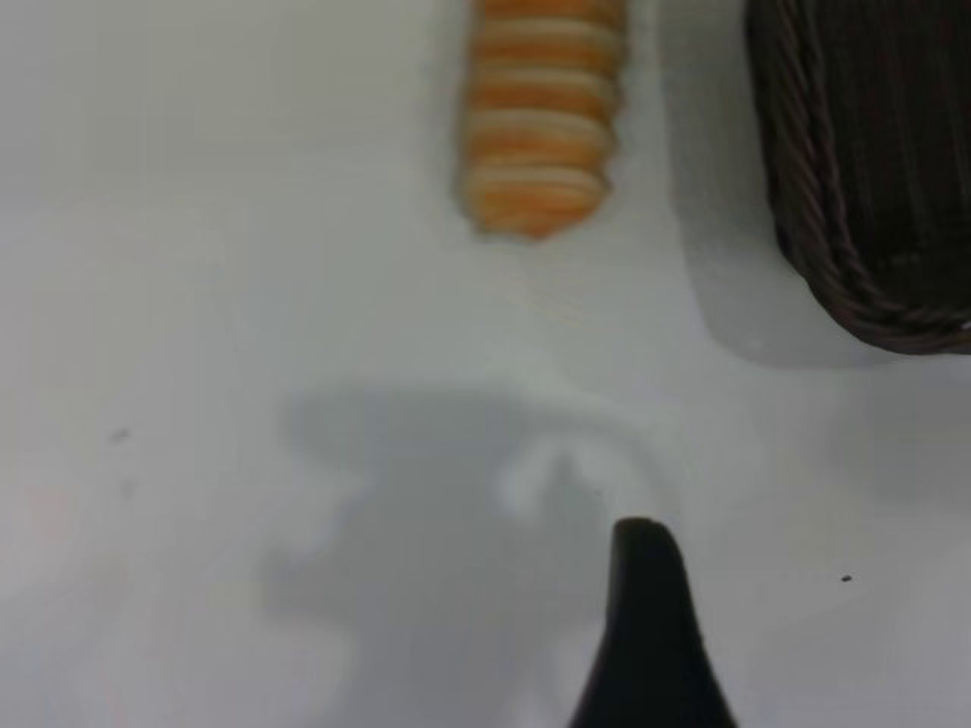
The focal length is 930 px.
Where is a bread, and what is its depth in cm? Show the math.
Position in the image: (548, 56)
Edge pixels: (466, 110), (610, 121)
Apparent size = √((610 - 466)² + (121 - 110)²) = 144 px
True size ≈ 5.6 cm
Distance from the camera = focal length · true size / apparent size = 930 · 5.6 / 144 = 36.2 cm
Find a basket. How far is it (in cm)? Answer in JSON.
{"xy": [861, 79], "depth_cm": 39.4}
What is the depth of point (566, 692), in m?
0.38
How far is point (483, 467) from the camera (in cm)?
38.2
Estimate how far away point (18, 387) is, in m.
0.38
